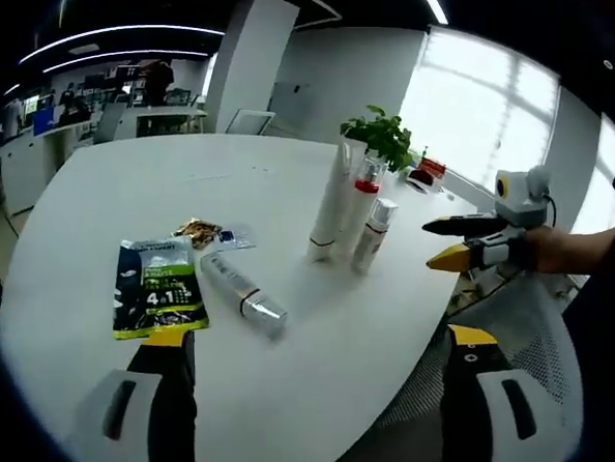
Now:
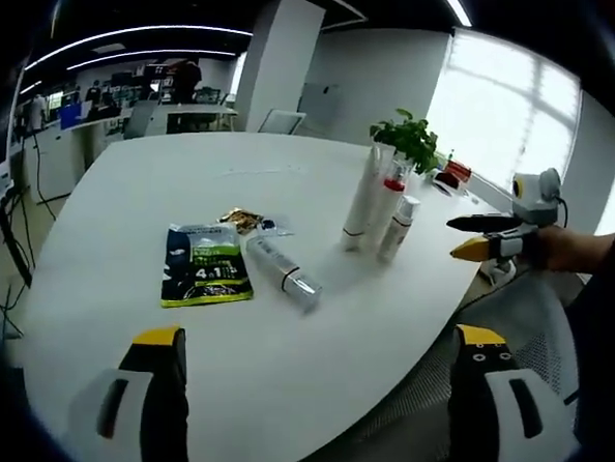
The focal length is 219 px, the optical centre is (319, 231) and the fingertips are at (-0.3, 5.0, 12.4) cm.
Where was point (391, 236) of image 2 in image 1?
[365, 245]
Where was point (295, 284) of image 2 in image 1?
[254, 309]
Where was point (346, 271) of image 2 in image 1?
[316, 287]
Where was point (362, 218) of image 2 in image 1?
[332, 224]
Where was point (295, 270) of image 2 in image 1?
[254, 293]
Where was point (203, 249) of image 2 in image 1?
[154, 269]
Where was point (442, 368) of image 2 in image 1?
[434, 375]
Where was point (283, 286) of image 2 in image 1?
[241, 311]
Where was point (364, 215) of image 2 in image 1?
[335, 222]
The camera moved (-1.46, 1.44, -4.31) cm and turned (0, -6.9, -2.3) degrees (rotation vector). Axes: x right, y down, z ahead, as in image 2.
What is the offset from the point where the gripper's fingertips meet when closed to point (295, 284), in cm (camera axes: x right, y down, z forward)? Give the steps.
Match in image 1: (254, 309)
Lens distortion: too large to triangulate
Depth ≈ 25.7 cm
Right of the camera ≈ -2.9 cm
Down from the camera ≈ 6.4 cm
Offset = (right, down, depth) - fingertips = (-2.9, 6.4, 25.7) - (-0.3, 5.0, 12.4) = (-2.6, 1.4, 13.3) cm
Between the fingers? no
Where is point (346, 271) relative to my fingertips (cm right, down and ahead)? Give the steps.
Match in image 1: (316, 287)
Lens distortion: small
Without the rotation = (316, 287) rotated by (0, 6.9, 2.3) degrees = (340, 288)
Parallax in y = 288 - 271 = 17 px
Pixels from centre = 288 - 231 = 57 px
Depth = (focal length · move down - pixels from centre · move ahead) / parallax = (219 · 1.44 - 57 · (-4.31)) / 17 = (315.36 - (-245.67)) / 17 = 561.03 / 17 = 33.0 cm
Right of the camera ≈ 4.0 cm
Down from the camera ≈ 6.2 cm
Offset = (right, down, depth) - fingertips = (4.0, 6.2, 33.0) - (-0.3, 5.0, 12.4) = (4.3, 1.2, 20.6) cm
Between the fingers? no
